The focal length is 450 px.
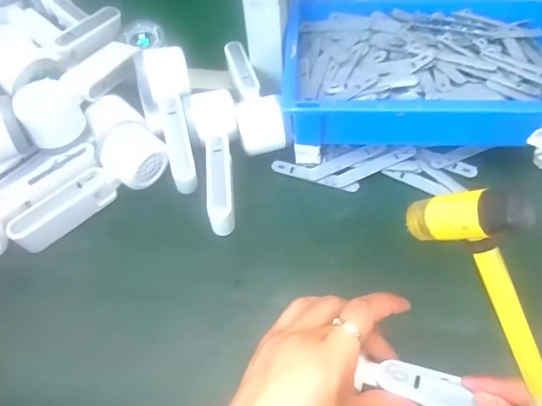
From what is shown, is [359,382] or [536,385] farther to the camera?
[359,382]

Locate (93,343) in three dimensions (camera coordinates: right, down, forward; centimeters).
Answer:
(-16.4, 13.0, 41.7)

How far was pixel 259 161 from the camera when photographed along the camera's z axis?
1.628 feet

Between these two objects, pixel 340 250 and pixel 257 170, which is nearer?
pixel 340 250

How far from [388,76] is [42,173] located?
365 mm

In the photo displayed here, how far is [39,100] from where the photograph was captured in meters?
0.449

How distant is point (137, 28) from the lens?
56.7 cm

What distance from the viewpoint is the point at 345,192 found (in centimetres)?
47.1

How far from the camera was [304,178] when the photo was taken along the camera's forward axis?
48.3cm

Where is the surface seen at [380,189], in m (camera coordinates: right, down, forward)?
(0.114, -0.014, 0.472)

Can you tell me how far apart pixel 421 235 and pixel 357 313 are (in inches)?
2.95

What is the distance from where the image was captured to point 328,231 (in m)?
0.448

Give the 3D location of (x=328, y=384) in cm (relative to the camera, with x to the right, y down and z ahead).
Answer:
(3.6, 11.2, 28.0)

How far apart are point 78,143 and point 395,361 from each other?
1.227ft

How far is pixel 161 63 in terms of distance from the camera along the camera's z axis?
19.12 inches

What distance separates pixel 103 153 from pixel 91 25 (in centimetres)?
16.8

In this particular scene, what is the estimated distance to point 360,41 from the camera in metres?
0.512

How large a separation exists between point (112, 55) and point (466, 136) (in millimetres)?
412

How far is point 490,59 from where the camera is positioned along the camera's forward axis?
0.480 metres

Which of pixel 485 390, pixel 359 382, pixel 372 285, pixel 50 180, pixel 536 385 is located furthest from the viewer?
pixel 50 180

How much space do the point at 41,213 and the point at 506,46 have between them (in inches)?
20.39

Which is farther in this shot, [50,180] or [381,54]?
[381,54]

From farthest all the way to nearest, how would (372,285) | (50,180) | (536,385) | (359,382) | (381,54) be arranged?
1. (381,54)
2. (50,180)
3. (372,285)
4. (359,382)
5. (536,385)
